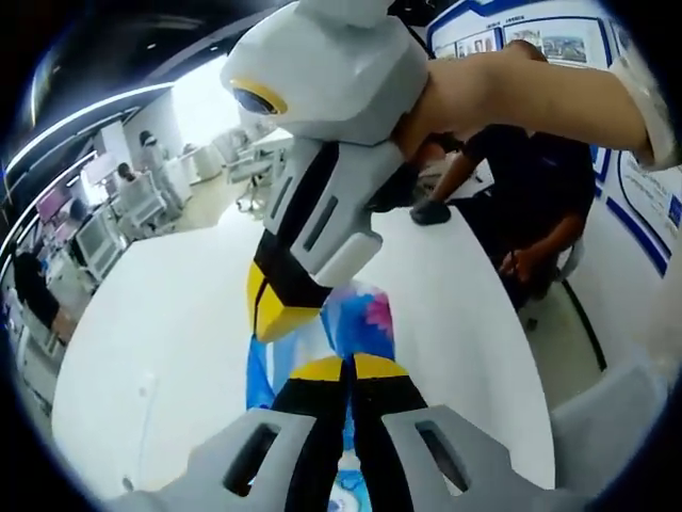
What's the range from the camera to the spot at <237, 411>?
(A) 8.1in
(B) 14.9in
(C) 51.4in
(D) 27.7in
(A)
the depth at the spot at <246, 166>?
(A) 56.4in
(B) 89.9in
(B)
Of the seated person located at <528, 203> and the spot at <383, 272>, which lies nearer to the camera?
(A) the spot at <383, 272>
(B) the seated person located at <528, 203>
(A)
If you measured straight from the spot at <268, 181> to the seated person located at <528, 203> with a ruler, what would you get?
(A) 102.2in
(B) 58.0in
(A)
